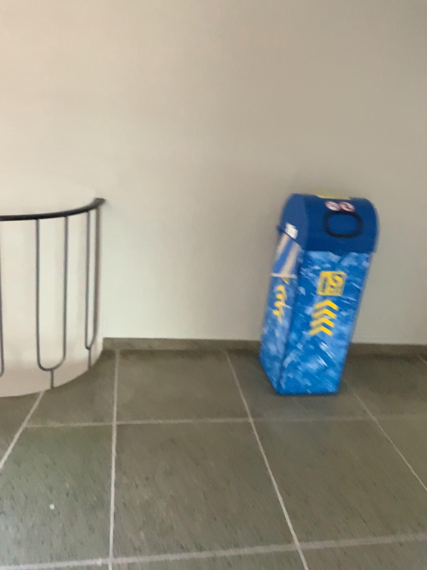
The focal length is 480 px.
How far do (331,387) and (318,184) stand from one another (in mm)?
1150

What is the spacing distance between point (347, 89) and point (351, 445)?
184 cm

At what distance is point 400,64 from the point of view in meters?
2.57

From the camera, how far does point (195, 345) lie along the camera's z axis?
2.98 metres

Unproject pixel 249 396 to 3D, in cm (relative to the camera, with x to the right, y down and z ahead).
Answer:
(20, 64, 260)

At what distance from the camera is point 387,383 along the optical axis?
2902mm

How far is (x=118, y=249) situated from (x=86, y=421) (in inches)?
37.4

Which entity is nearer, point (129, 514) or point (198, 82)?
point (129, 514)

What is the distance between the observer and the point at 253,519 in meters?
1.84

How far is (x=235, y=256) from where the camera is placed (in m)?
2.82

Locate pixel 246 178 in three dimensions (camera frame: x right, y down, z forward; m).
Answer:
(0.19, -0.56, 2.66)

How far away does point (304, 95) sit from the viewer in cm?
255

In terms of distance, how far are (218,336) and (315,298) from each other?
0.78 meters

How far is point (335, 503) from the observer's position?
6.41ft

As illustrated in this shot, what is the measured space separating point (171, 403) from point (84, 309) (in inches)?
30.6

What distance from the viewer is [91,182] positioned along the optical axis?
254 cm

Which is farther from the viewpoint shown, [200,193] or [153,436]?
[200,193]

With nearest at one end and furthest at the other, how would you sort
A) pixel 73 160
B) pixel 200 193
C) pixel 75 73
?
pixel 75 73 → pixel 73 160 → pixel 200 193

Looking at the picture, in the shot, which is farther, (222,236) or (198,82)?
(222,236)

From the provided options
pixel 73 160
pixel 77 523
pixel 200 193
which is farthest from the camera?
pixel 200 193

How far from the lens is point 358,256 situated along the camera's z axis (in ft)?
7.74

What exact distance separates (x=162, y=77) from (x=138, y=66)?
0.13 m

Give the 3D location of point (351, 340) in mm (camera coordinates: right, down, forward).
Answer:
(930, 414, 3195)
